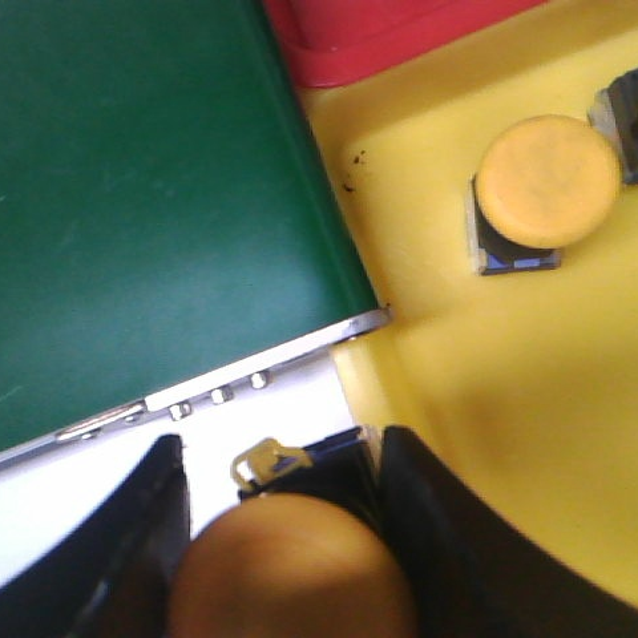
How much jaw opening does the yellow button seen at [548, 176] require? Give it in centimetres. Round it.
Close to 4 cm.
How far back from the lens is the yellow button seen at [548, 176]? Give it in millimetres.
I'd estimate 185 mm.
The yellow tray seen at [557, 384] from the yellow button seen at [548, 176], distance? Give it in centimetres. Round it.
It comes to 10 cm.
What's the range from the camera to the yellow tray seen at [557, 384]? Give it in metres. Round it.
The camera is 0.25 m from the yellow tray seen at [557, 384].
